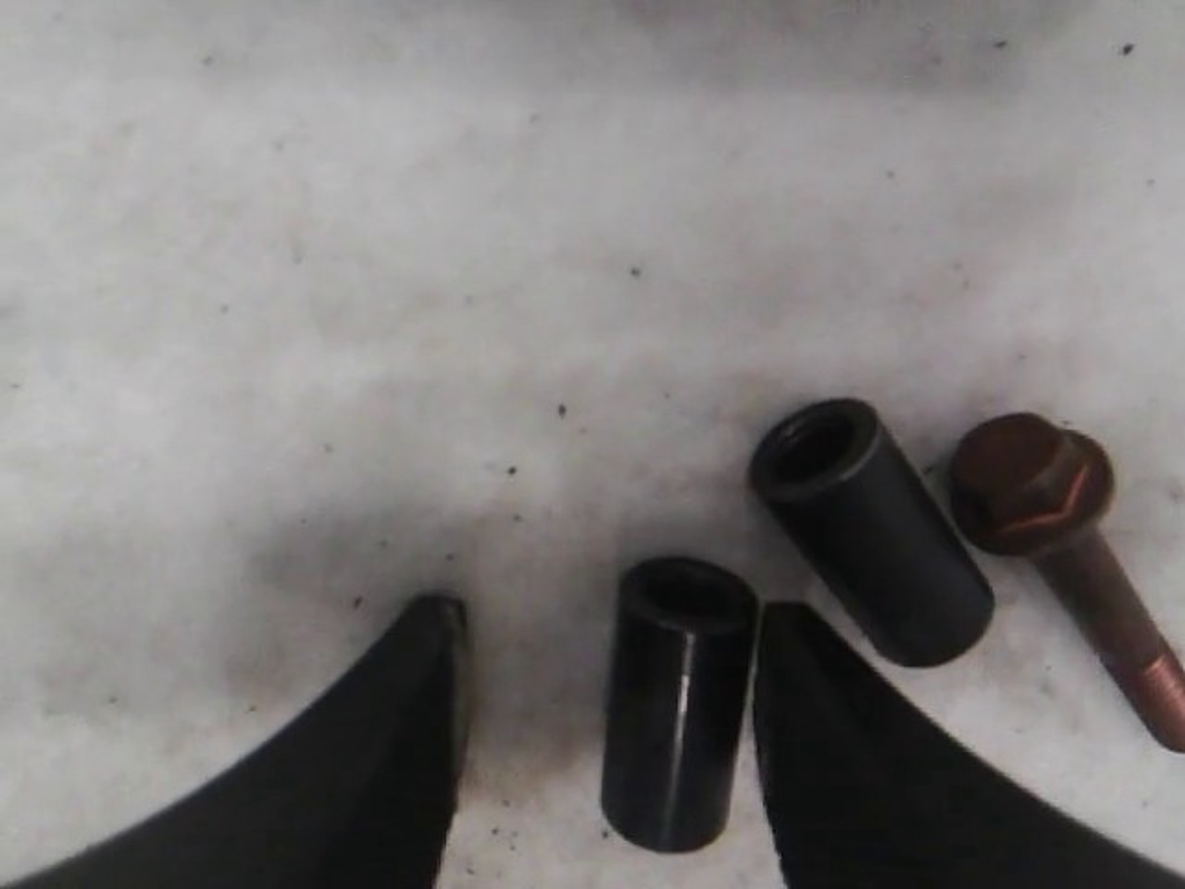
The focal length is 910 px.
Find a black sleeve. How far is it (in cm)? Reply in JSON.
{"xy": [678, 704], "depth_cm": 10.5}
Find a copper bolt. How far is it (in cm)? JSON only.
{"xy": [1058, 530], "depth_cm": 11.4}
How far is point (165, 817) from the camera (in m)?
0.07
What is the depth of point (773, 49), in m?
0.10
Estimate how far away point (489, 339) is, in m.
0.11
